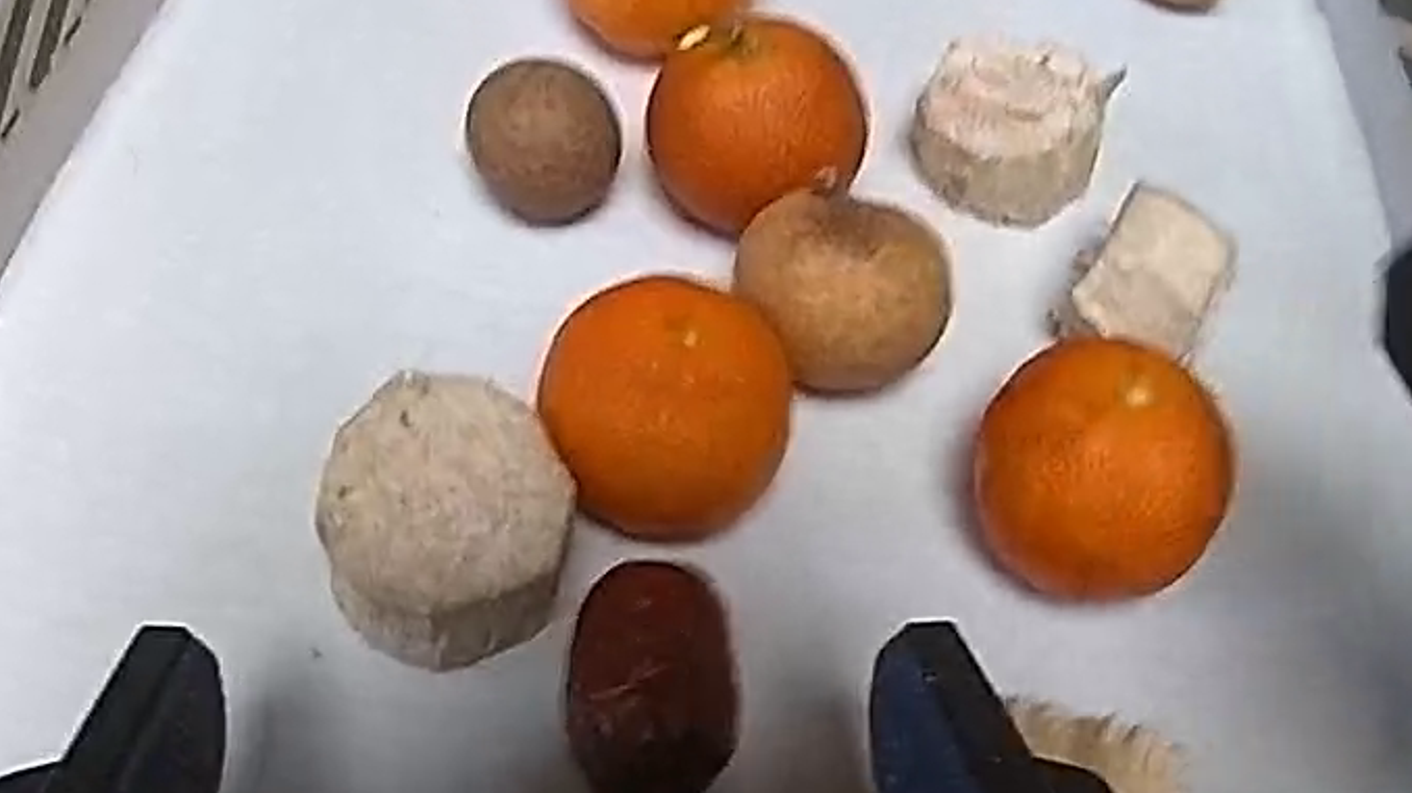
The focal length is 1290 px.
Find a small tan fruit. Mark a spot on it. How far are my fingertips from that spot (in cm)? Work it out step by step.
Where the fingertips would meet: at (541, 650), depth ≈ 13.1 cm
Small tan fruit: at (854, 279), depth ≈ 15.3 cm
Ahead = object depth − fingertip depth = 15.3 − 13.1 = 2.2 cm
Right of the fingertips ≈ 3.8 cm
Down from the fingertips ≈ -3.9 cm
Total distance = √(ahead² + right² + down²) = √(2.2² + 3.8² + (-3.9)²) = 5.9 cm
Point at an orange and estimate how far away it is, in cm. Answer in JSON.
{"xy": [1098, 440], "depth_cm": 13.4}
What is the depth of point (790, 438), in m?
0.152
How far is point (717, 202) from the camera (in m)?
0.174
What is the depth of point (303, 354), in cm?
17.3
